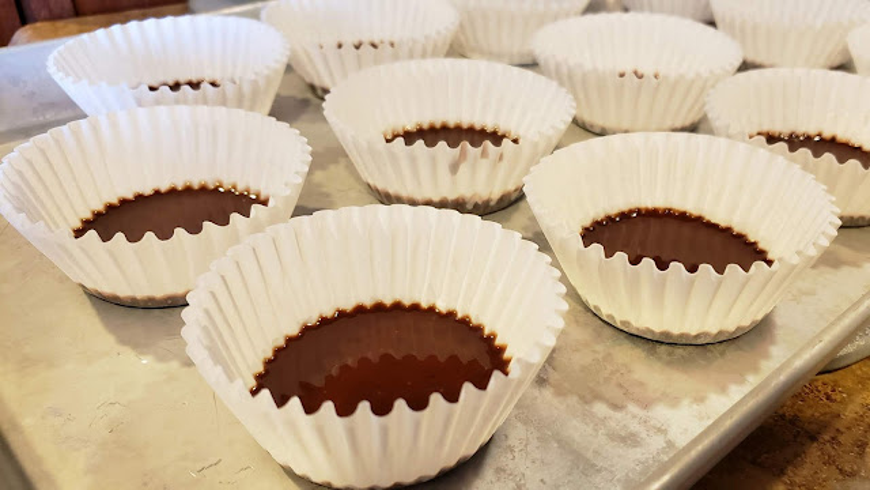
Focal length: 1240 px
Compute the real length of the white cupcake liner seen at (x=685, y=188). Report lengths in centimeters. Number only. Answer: 6.9
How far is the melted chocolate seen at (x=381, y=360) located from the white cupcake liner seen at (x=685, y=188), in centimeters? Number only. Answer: 10.0
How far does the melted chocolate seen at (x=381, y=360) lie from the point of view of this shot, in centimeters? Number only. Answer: 25.7
